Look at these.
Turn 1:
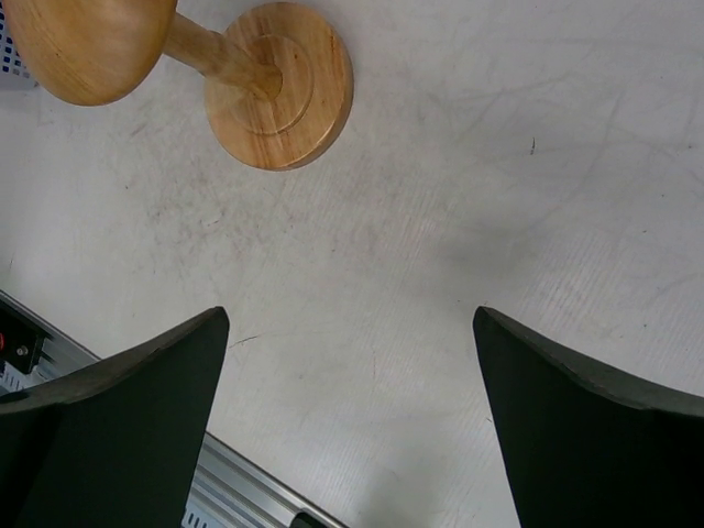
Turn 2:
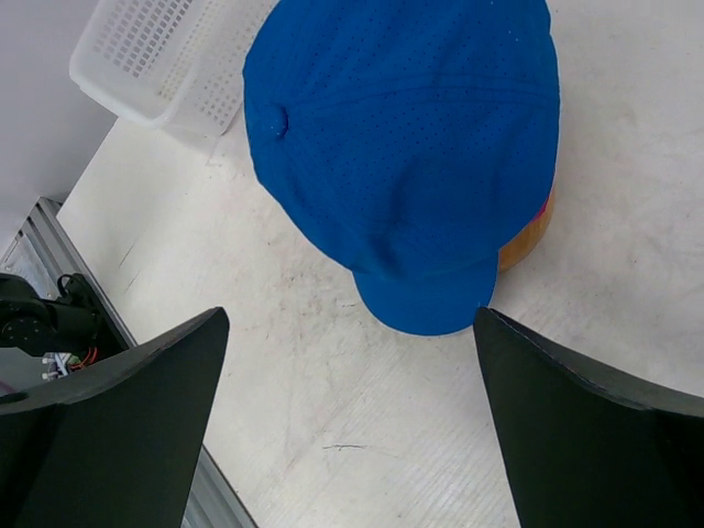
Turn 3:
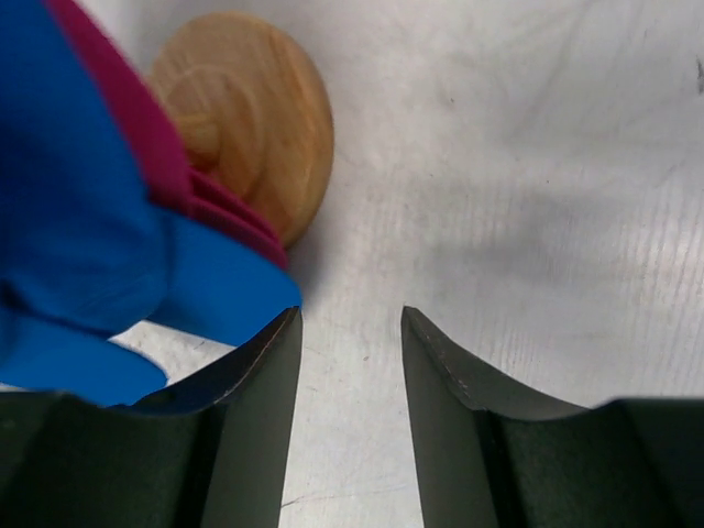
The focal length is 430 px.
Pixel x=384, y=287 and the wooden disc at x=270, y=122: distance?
About 4.4 in
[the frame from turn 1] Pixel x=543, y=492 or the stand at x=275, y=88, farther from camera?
The stand at x=275, y=88
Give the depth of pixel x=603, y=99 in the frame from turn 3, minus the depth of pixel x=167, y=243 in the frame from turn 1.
-12.3 in
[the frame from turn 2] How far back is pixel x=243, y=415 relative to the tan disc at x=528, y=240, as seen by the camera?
About 4.4 in
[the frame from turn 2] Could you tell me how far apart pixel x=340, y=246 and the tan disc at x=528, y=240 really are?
About 7.1 in
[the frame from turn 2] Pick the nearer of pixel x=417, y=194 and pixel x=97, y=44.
Pixel x=417, y=194
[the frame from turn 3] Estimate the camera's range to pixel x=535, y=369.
About 8.2 in
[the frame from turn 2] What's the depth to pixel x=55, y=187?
About 29.4 in
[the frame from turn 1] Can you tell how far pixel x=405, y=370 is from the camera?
About 16.3 in
